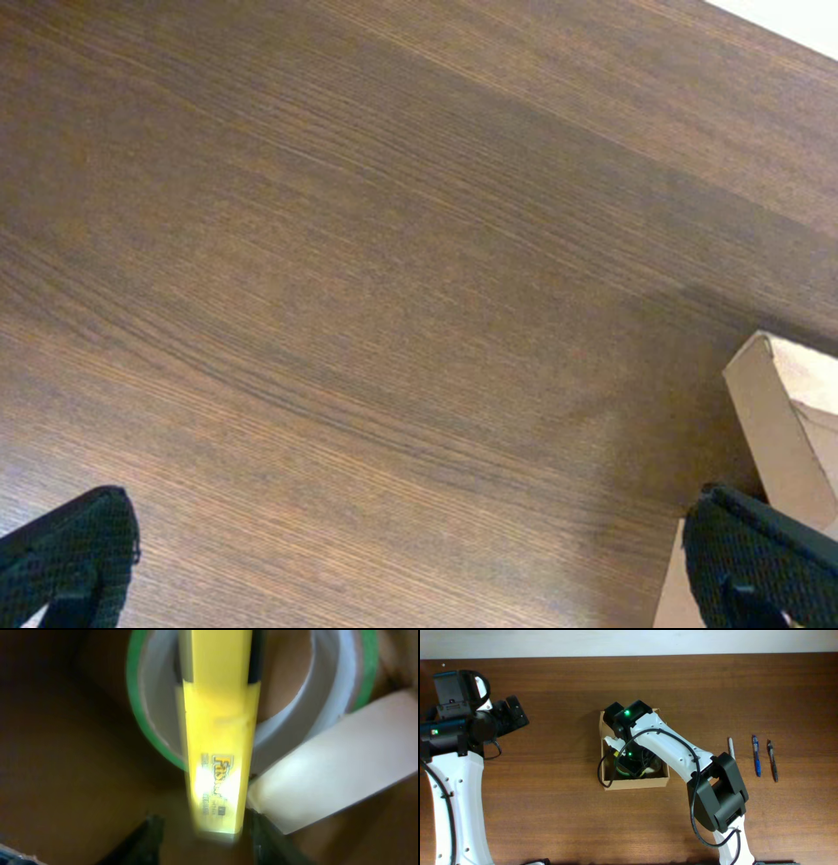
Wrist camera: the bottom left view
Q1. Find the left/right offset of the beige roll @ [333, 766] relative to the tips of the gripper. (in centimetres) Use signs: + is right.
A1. 4.6

